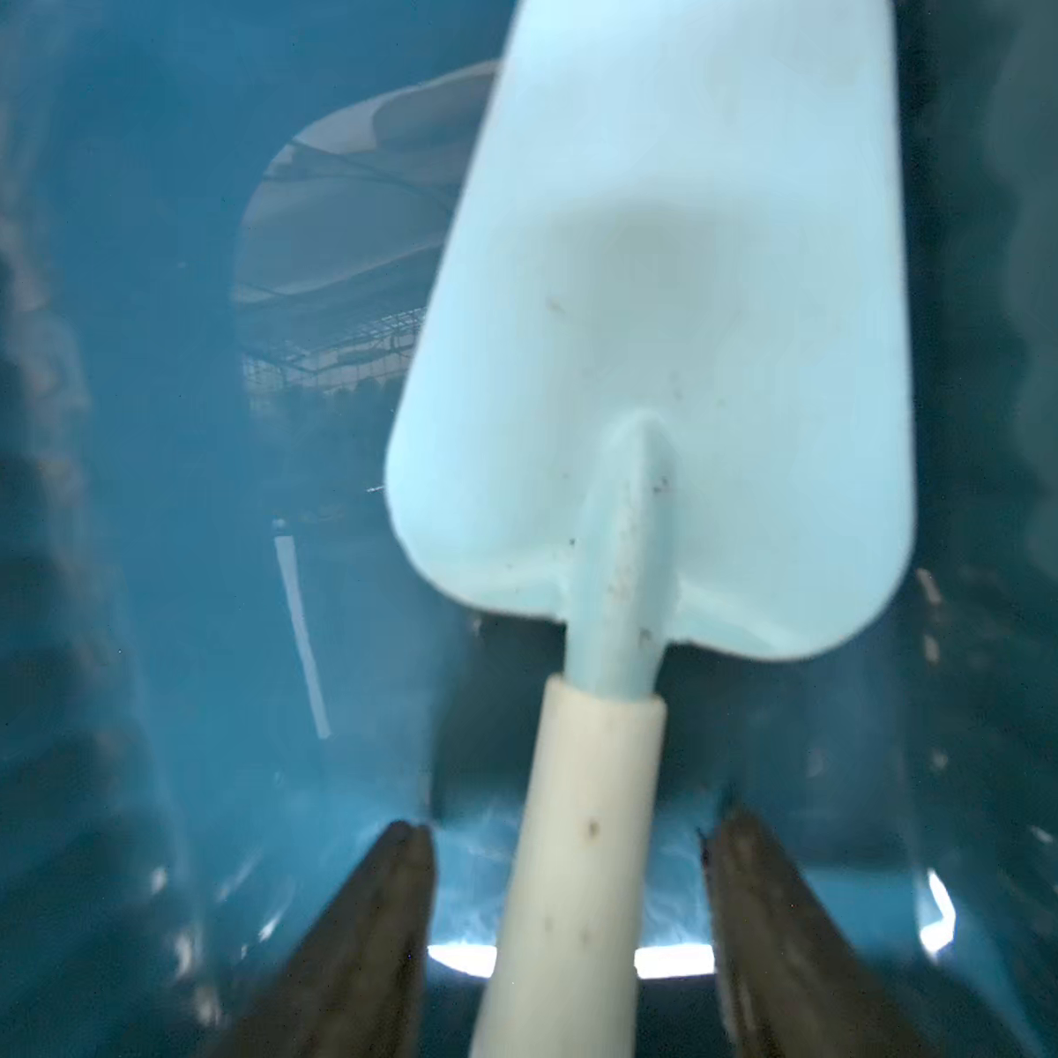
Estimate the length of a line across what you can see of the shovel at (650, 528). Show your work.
Physical span: about 7.3 cm
Opposite edges: (394, 528), (912, 528)
Apparent span = 912 - 394 = 518 px
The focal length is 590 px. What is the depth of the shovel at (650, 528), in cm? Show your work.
Depth = focal length * physical span / apparent span = 590 * 7.3 / 518 = 8.3 cm
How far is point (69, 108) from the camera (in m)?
0.096
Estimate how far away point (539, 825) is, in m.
0.079
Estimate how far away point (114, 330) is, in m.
0.099
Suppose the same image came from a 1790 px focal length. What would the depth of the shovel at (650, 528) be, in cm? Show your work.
Depth = focal length * physical span / apparent span = 1790 * 7.3 / 518 = 25.2 cm
